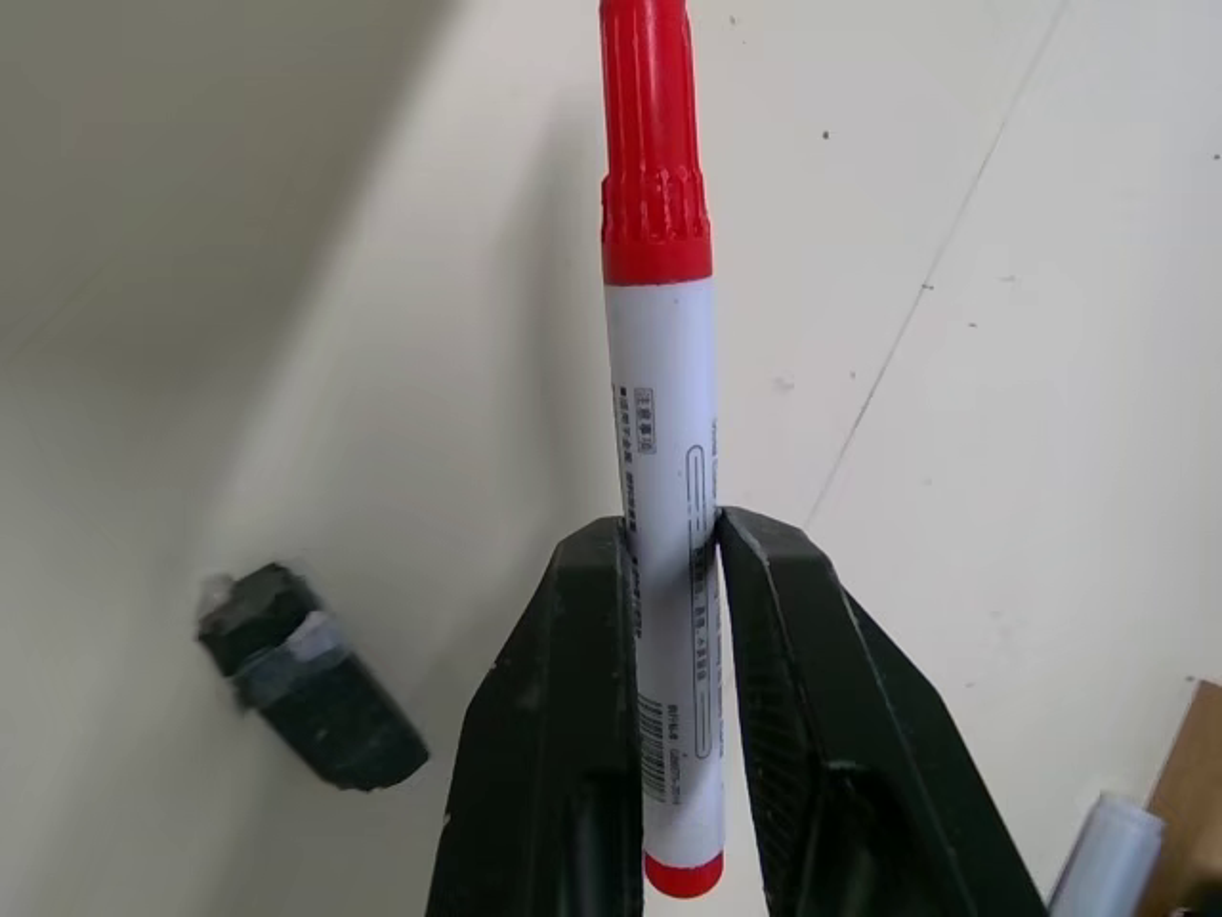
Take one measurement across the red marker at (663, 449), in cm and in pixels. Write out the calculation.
True span ≈ 1.2 cm
Opposite edges: (617, 451), (716, 447)
Apparent span = √((716 − 617)² + (451 − 447)²) = 99 px
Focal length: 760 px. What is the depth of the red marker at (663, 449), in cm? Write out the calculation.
Distance from the camera = focal length × true span / apparent span = 760 × 1.2 / 99 = 9.2 cm
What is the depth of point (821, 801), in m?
0.061
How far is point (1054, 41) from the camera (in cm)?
17.3
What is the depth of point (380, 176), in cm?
10.2
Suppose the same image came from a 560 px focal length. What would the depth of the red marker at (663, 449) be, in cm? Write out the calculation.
Distance from the camera = focal length × true span / apparent span = 560 × 1.2 / 99 = 6.8 cm
